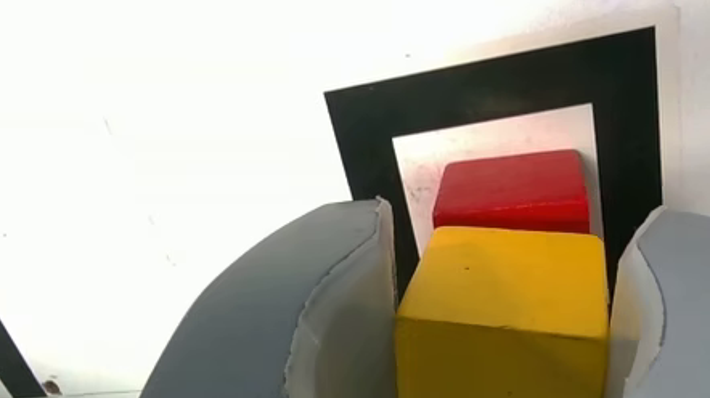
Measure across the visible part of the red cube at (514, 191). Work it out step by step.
Real span ≈ 4.1 cm
Edges: (439, 191), (590, 191)
Span in the image = 590 − 439 = 151 px
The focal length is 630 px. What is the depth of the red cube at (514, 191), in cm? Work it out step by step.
Distance = focal length × real span / span in the image = 630 × 4.1 / 151 = 17.1 cm
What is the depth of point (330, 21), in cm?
18.6
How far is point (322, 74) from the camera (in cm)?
19.4
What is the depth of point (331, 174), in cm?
20.9
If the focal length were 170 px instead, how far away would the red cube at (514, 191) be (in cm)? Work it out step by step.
Distance = focal length × real span / span in the image = 170 × 4.1 / 151 = 4.6 cm
